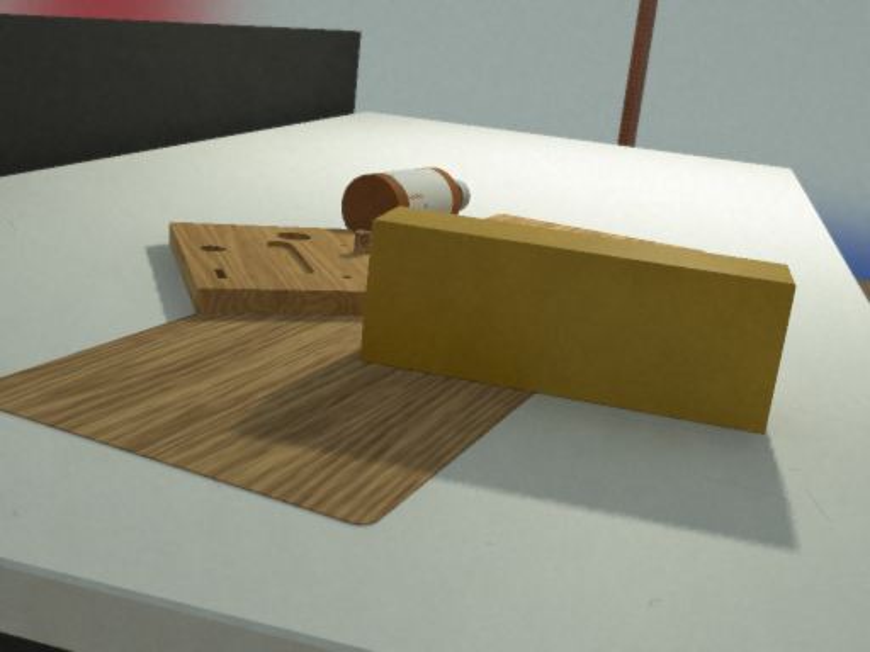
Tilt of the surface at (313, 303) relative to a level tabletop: 90 deg
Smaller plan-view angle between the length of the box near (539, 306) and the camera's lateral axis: 14 deg
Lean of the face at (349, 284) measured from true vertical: 89 deg
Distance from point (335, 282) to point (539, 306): 17.6 centimeters
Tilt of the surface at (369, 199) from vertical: 0 deg
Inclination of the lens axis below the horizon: 16 deg
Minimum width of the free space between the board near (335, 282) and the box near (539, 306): 4.4 centimeters
